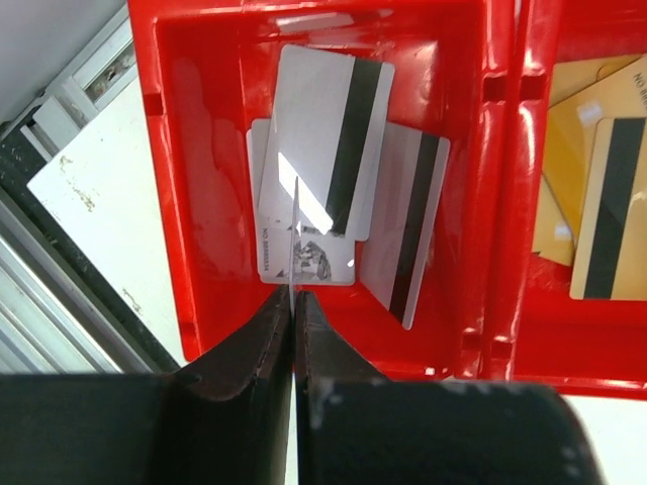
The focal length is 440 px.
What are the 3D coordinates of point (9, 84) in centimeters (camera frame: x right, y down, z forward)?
(-18.0, -9.1, 24.4)

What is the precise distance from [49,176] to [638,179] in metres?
0.314

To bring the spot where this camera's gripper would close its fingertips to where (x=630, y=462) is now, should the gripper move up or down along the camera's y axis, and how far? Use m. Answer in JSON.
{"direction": "down", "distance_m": 0.111}

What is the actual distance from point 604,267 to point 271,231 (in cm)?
16.6

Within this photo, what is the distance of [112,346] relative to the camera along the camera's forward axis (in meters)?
0.294

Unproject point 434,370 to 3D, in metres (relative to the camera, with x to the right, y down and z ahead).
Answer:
(0.051, 0.060, 0.204)

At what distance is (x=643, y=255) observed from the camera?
20.8 centimetres

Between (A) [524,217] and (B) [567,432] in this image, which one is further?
(A) [524,217]

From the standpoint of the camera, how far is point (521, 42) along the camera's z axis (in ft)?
0.414

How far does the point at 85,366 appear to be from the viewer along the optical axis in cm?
30.2

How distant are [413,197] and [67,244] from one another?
8.82 inches

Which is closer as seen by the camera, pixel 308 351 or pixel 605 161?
pixel 308 351

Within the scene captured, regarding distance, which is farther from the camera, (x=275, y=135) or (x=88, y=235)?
(x=88, y=235)

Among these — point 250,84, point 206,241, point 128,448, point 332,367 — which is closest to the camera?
point 128,448

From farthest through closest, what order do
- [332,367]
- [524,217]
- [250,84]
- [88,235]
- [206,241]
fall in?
[88,235], [250,84], [206,241], [524,217], [332,367]

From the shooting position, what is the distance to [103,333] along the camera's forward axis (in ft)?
0.958

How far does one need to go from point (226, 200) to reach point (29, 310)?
0.626 feet

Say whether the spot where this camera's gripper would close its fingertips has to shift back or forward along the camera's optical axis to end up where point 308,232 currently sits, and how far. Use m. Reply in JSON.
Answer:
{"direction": "forward", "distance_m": 0.085}

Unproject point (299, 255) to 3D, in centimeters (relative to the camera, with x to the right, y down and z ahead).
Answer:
(-1.3, 0.7, 23.9)

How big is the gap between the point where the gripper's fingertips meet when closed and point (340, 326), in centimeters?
9.7

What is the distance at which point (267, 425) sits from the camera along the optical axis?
72 millimetres

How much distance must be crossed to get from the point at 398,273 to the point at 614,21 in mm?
138

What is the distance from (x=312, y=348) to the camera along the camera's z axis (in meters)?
0.091

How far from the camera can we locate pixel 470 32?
0.138 metres

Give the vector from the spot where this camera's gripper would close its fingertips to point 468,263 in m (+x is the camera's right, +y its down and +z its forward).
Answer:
(0.059, -0.012, 0.003)

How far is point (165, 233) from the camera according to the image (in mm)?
170

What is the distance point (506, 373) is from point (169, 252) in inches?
5.39
